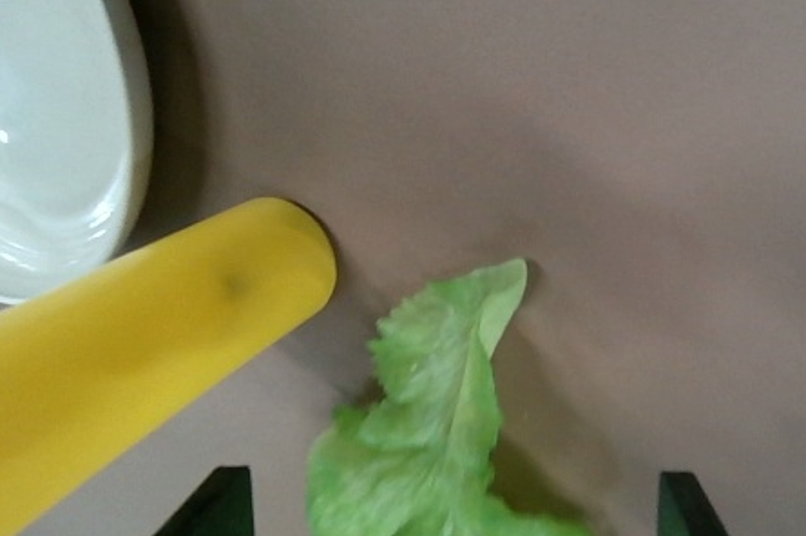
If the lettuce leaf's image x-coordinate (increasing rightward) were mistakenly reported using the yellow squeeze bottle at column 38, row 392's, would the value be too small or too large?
Too small
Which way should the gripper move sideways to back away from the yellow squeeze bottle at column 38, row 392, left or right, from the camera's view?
Right
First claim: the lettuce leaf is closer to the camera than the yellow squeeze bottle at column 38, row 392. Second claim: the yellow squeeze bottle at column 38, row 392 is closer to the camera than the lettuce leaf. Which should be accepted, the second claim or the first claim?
The second claim
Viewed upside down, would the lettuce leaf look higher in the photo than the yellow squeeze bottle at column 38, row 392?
Yes
